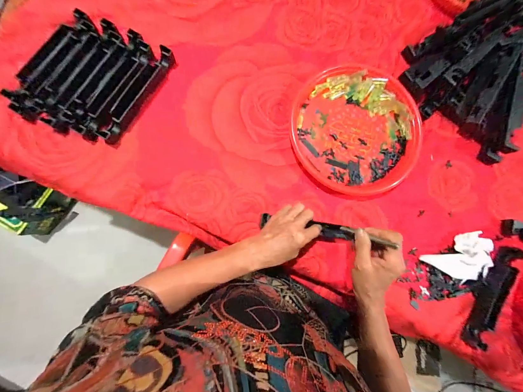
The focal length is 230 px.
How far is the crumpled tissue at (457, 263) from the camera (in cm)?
43.0
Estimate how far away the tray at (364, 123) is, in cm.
45.1
